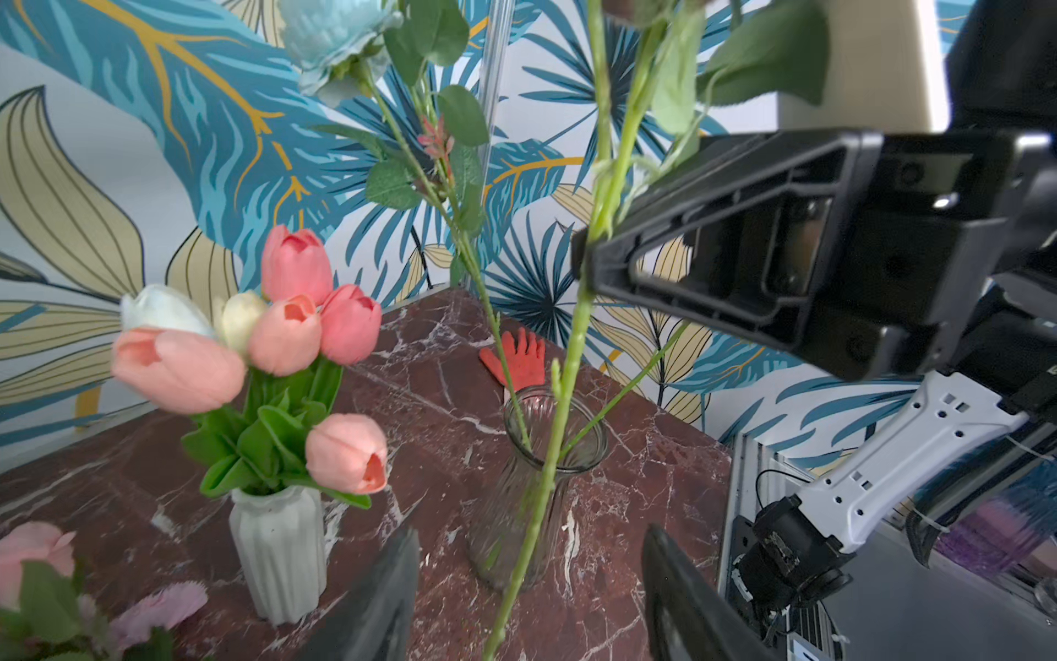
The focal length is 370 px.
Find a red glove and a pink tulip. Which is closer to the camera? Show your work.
Red glove: pixel (526, 356), depth ≈ 76.3 cm
Pink tulip: pixel (174, 366), depth ≈ 15.9 cm
Comparison: 15.9 < 76.3
Closer to the camera: pink tulip
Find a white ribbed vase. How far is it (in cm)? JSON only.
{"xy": [277, 524], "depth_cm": 27.6}
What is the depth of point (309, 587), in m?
0.34
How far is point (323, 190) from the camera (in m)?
0.60
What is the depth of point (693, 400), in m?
0.79
